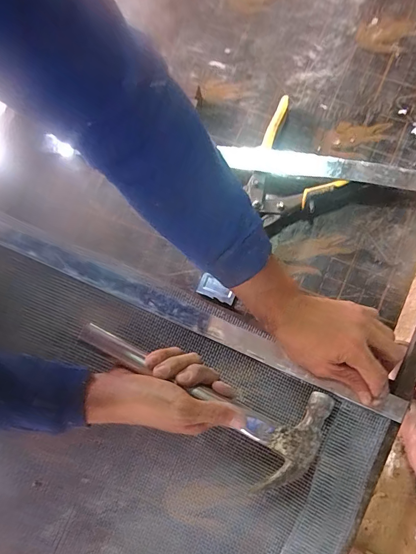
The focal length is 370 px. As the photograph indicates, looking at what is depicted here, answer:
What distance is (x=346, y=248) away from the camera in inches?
18.95

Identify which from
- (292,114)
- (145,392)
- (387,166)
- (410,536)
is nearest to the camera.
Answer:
(145,392)

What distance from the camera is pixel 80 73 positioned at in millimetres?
287

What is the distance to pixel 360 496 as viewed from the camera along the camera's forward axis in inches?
13.69

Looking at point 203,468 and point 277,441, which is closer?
point 277,441

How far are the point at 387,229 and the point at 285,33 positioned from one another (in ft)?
1.085

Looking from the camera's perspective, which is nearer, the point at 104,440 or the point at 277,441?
the point at 277,441

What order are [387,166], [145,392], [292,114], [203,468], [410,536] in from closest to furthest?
[145,392], [203,468], [387,166], [292,114], [410,536]

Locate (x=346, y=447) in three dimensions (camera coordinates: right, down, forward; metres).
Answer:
(0.159, 0.198, 0.373)

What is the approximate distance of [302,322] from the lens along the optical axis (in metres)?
0.385

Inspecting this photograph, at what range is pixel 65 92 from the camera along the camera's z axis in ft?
0.969

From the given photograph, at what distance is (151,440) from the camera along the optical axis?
43.9 cm

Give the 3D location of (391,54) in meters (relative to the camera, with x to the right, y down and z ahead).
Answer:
(0.262, -0.297, 0.570)

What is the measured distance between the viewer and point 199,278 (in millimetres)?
499

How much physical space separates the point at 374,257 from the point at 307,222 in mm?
97

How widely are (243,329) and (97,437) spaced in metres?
0.229

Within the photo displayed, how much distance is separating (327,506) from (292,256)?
31.1cm

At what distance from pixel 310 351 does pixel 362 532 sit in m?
0.805

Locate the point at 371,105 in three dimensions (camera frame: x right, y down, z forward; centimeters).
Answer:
(22.7, -22.2, 54.4)

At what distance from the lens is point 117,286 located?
490 millimetres

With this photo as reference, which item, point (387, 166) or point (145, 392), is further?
point (387, 166)

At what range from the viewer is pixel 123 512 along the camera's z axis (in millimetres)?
410

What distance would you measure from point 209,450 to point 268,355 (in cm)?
13.8
